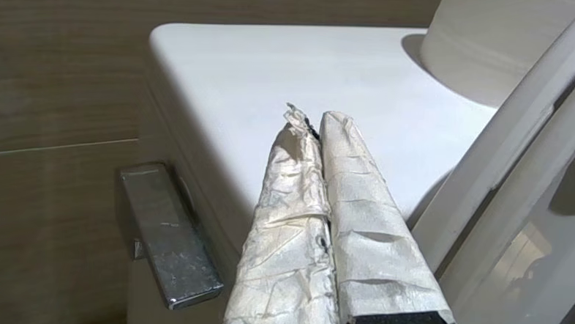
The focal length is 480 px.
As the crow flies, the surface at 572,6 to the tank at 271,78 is 0.176 m.
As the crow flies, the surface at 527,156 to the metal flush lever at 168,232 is 0.144 m.
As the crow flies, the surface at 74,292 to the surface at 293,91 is 0.441 m.
